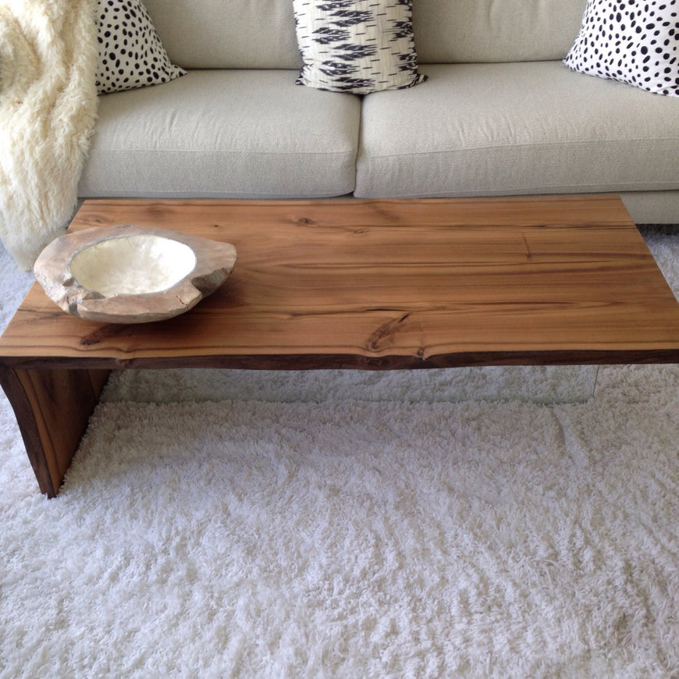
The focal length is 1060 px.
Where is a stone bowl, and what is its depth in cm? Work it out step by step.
Position in the image: (132, 272)
Opposite edges: (35, 275), (232, 268)
Span in pixels = √((232 − 35)² + (275 − 268)²) = 197 px
True span ≈ 40.5 cm
Depth = focal length × true span / span in pixels = 1060 × 40.5 / 197 = 217.9 cm
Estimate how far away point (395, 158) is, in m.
2.738
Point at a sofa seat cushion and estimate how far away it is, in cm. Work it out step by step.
Position in the image: (223, 138)
Opposite edges: (90, 147), (357, 133)
Span in pixels = √((357 − 90)² + (147 − 133)²) = 267 px
True span ≈ 69.8 cm
Depth = focal length × true span / span in pixels = 1060 × 69.8 / 267 = 277.1 cm
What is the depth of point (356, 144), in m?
2.774
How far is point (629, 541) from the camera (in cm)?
216.1
